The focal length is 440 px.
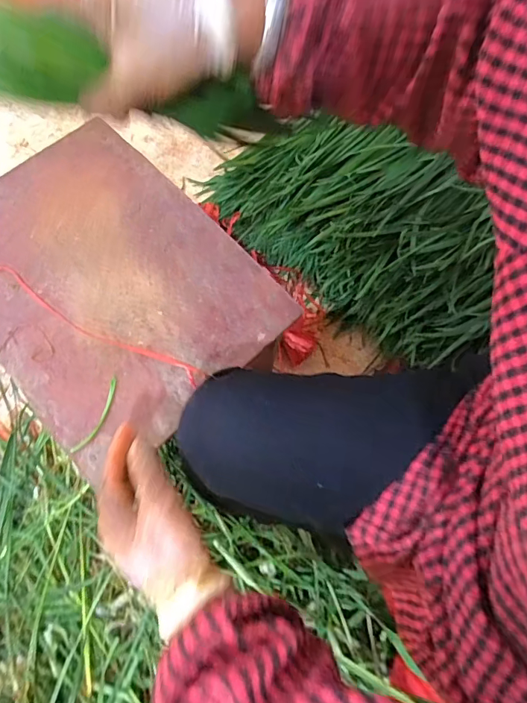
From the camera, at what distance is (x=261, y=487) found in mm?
366

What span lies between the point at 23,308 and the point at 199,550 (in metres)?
0.38

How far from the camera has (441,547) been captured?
1.248 ft

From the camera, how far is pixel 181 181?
101.8 cm

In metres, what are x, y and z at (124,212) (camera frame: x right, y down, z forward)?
(-0.198, -0.200, 0.575)

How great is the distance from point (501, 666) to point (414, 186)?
26.34 inches

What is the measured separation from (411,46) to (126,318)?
39.7 centimetres

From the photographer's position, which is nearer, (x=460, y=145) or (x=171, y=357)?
(x=460, y=145)

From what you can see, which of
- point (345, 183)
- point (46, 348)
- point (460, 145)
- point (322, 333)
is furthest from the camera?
point (322, 333)

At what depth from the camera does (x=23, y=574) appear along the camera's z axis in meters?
0.62

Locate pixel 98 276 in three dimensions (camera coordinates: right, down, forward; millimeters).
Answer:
(-220, -101, 542)

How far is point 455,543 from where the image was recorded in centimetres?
36.4

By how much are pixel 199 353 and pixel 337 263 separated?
389 millimetres

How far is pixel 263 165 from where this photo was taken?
2.928ft

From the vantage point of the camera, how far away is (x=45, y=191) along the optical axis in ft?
1.89

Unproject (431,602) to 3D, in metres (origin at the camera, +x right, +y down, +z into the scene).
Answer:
(0.122, 0.185, 0.379)

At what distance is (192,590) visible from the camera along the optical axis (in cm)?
29.4

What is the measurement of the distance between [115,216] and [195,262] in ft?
0.44

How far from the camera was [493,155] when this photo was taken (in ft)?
0.94

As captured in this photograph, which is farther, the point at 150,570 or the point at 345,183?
the point at 345,183

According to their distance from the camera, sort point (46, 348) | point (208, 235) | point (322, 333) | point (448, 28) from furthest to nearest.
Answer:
point (322, 333) → point (208, 235) → point (46, 348) → point (448, 28)

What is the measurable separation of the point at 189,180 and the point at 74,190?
48.6 centimetres

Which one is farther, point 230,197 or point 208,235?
point 230,197
